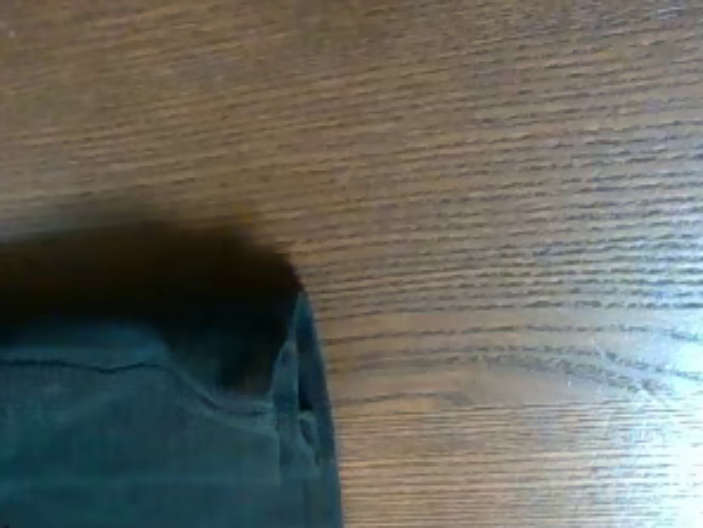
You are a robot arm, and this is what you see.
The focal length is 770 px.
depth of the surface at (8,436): 218mm.
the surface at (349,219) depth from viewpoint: 177mm.
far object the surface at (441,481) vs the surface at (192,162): The surface at (441,481).
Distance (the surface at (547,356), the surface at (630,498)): 49mm.
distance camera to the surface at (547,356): 186mm.
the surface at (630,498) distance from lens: 201mm.
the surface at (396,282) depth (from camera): 183mm.
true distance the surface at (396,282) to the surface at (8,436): 121mm.
